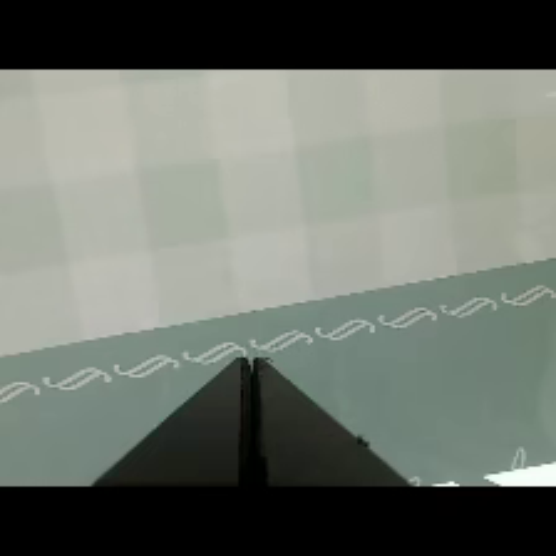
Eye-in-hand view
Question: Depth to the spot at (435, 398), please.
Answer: 33 cm

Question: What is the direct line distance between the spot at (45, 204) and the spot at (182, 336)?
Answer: 9 cm

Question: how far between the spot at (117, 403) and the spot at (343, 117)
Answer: 19 cm

